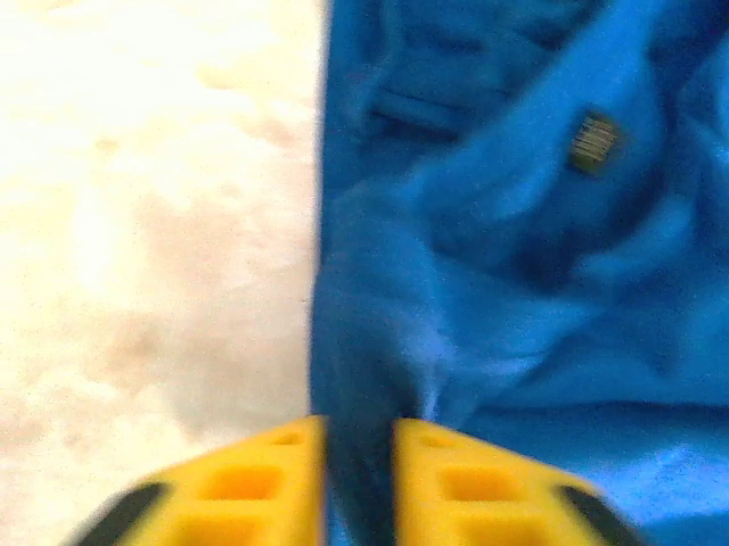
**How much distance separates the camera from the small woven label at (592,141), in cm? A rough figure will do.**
16

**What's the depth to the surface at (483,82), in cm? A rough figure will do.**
17

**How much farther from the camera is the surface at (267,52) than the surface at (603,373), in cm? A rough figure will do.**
4

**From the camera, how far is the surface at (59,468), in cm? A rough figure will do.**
16

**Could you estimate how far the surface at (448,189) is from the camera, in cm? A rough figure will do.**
15

